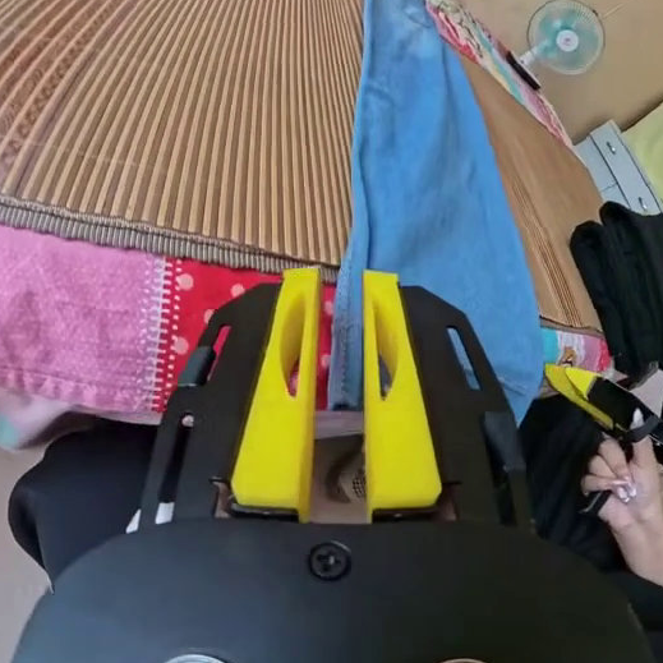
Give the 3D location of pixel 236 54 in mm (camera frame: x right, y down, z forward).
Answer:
(-83, -230, 242)

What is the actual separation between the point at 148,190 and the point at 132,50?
13.1cm

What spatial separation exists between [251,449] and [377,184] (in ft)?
0.849

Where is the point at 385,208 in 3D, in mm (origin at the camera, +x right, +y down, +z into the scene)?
(43, -96, 273)

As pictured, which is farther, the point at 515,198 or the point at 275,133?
the point at 515,198

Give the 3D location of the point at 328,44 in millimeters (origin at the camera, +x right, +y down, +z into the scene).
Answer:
(-6, -323, 328)

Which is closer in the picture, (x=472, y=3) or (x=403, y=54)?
(x=403, y=54)

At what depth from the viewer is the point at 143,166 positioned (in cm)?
17.4

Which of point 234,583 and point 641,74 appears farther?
point 641,74

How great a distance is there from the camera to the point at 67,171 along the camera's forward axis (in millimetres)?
148

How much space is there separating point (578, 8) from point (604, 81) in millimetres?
795

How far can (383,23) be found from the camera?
1.413 feet

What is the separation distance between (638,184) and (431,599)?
2.434 metres

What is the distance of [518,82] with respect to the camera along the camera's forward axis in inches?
39.82

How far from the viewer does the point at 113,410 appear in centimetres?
16.3

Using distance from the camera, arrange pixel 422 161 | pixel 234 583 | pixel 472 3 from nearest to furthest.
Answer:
pixel 234 583 → pixel 422 161 → pixel 472 3

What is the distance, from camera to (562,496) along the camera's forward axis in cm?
46.1

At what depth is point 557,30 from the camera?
94.3 cm

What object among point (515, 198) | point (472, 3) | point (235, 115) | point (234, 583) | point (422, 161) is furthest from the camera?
point (472, 3)

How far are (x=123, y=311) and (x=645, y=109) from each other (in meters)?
2.828

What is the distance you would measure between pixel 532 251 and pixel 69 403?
0.550 m

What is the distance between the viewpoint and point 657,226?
56.4 cm

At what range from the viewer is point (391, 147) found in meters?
0.313
